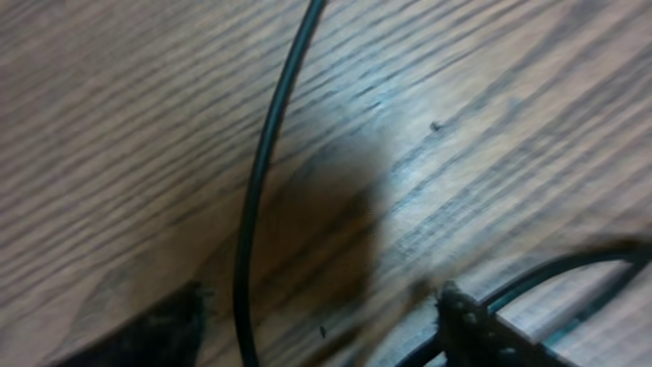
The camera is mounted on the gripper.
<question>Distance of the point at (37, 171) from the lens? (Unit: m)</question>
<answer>0.110 meters or so.</answer>
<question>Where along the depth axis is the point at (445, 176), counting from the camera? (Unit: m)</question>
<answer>Looks like 0.107 meters.</answer>
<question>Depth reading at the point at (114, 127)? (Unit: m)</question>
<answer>Maybe 0.109 meters.</answer>
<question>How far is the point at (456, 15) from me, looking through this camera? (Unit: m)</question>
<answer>Maybe 0.105 meters.</answer>
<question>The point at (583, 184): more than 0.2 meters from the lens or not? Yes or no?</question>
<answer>no</answer>
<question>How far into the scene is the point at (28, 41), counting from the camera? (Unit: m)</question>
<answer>Roughly 0.108 meters.</answer>
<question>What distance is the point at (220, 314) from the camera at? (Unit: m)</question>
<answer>It's 0.111 meters away.</answer>
